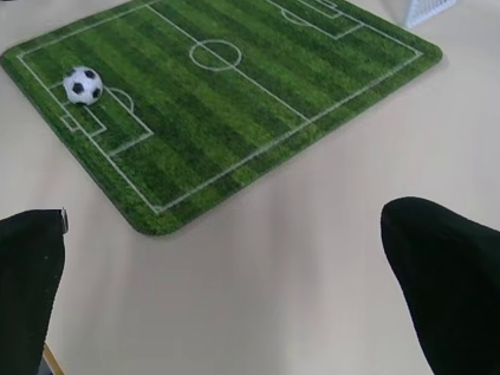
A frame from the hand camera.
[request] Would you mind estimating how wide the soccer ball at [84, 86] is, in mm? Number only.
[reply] 22
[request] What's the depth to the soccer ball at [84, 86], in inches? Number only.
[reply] 11
